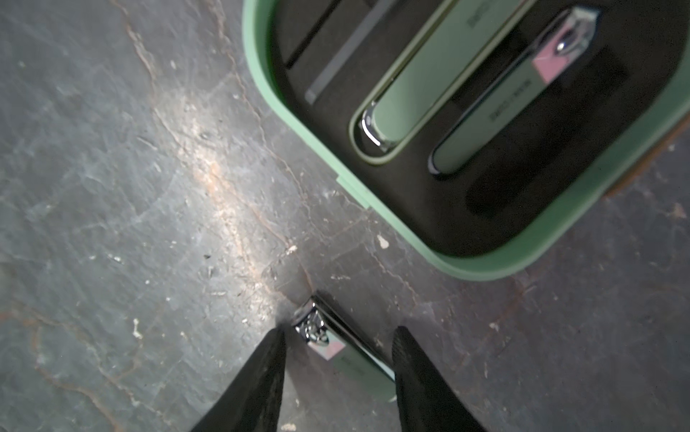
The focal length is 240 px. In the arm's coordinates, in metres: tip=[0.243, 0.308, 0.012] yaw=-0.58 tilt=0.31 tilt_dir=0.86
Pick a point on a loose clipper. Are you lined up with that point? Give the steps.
Loose clipper: at (336, 352)
Where the gripper would land: (340, 348)
Gap right in the picture ≈ -0.002 m
Gap up in the picture ≈ -0.002 m
Picture right, in the arm's axes = (cos(yaw), sin(yaw)) = (cos(-0.58), sin(-0.58)) = (0.836, -0.548)
Picture up, in the arm's axes = (-sin(yaw), cos(yaw)) = (0.548, 0.836)
Move = gap right × picture right + gap up × picture up = -0.002 × (0.836, -0.548) + (-0.002) × (0.548, 0.836) = (-0.003, -0.001) m
Target = tip + move = (0.243, 0.308) + (-0.003, -0.001) = (0.240, 0.307) m
Length of the move = √((-0.003)² + (-0.001)²) = 0.003 m
Lined up (within 0.02 m)? 0.003 < 0.02, so yes
